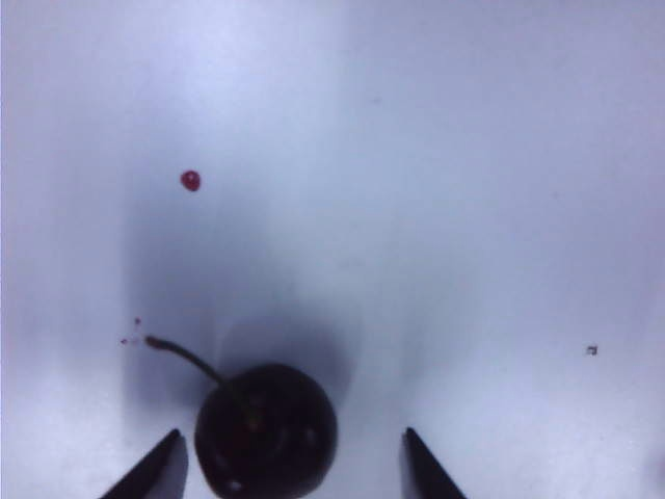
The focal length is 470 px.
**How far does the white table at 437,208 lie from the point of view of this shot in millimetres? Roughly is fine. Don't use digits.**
One hundred fourteen millimetres.

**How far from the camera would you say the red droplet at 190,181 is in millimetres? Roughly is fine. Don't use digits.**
One hundred seven millimetres.

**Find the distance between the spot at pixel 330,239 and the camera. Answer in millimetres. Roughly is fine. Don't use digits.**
One hundred thirteen millimetres.

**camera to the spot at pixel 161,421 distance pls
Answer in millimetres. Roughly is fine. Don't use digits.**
One hundred sixteen millimetres.

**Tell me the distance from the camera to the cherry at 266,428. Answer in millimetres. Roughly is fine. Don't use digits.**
Ninety-eight millimetres.

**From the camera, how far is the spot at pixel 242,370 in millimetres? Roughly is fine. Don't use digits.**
One hundred sixteen millimetres.

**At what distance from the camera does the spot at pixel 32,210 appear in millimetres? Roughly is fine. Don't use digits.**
One hundred five millimetres.

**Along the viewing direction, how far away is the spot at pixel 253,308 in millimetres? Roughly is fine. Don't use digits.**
One hundred fourteen millimetres.

